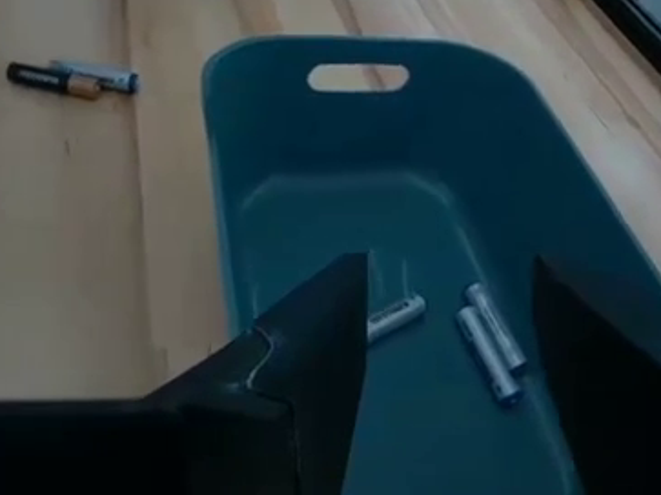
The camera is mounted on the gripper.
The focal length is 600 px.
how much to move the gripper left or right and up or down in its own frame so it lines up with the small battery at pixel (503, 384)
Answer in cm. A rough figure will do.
right 3 cm; down 11 cm
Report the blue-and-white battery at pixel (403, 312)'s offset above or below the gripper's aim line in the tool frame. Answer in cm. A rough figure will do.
down 9 cm
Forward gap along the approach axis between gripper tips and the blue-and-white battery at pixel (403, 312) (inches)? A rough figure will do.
5 in
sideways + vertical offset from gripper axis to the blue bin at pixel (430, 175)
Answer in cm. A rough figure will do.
right 1 cm; down 5 cm
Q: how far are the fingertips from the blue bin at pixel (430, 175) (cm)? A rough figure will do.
20 cm
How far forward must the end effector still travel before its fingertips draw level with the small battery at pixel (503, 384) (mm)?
98 mm
